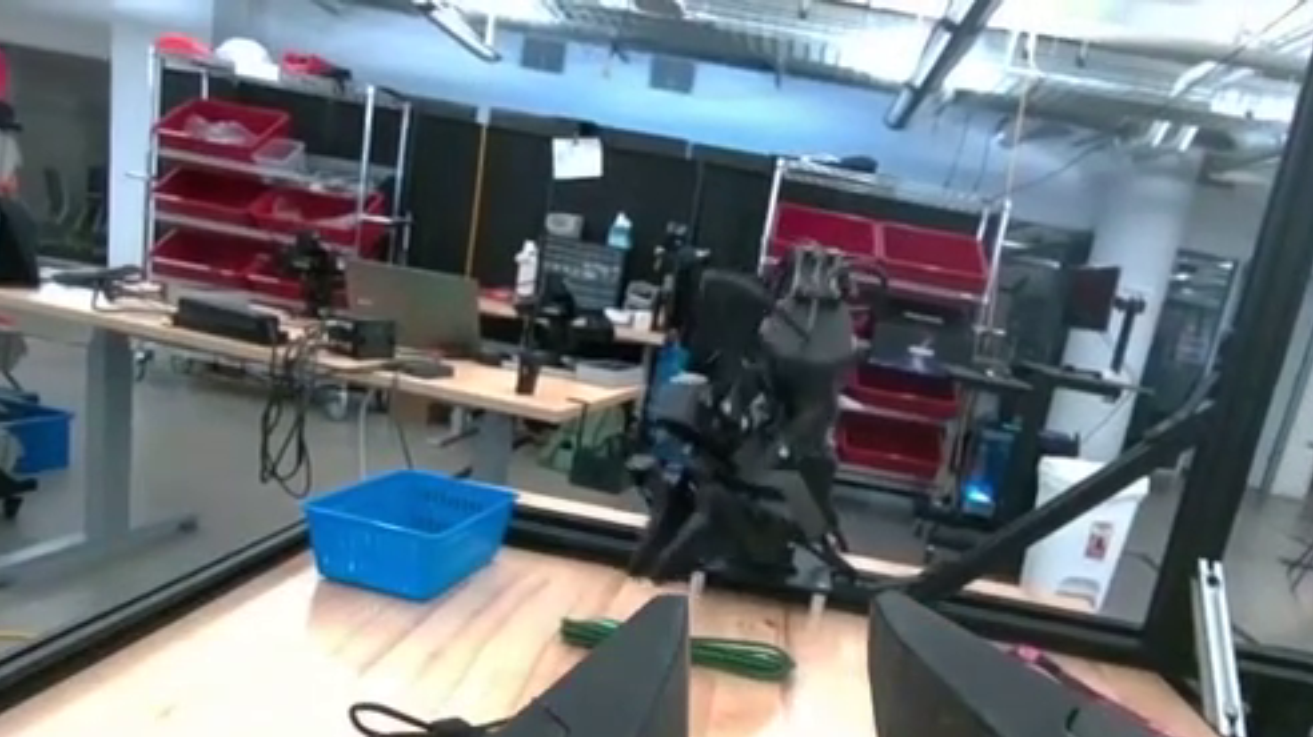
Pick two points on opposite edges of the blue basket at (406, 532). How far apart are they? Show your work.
Real size: about 14.8 cm
Edges: (306, 512), (494, 551)
Apparent size = sqrt((494 - 306)^2 + (551 - 512)^2) = 192 px
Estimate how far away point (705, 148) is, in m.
4.660
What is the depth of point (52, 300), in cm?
207.9
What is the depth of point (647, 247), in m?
4.710
